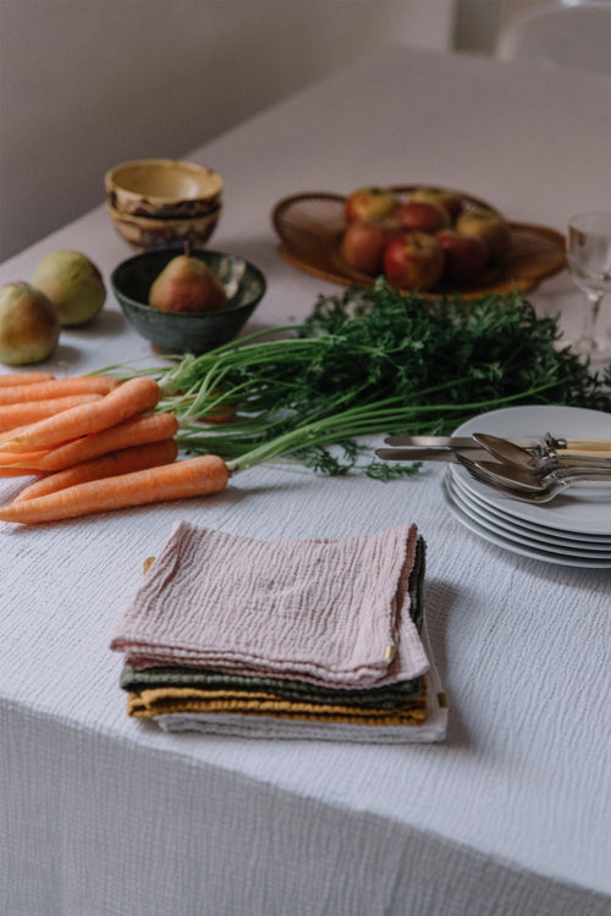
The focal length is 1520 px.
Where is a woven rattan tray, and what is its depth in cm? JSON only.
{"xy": [328, 226], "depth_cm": 179.6}
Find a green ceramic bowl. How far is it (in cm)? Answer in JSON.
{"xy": [191, 323], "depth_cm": 142.7}
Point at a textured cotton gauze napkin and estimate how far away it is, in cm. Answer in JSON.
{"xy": [280, 607], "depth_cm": 111.5}
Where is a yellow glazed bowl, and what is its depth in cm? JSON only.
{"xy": [163, 188], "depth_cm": 171.9}
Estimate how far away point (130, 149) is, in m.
2.101
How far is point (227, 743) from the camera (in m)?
1.066
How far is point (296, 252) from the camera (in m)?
1.723
